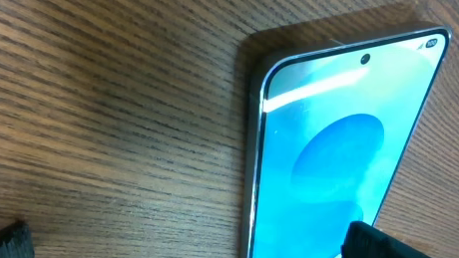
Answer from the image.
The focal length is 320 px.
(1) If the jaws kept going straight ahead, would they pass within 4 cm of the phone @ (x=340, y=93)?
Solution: no
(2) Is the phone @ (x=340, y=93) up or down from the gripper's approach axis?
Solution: up
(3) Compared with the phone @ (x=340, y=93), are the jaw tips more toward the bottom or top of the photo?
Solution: bottom
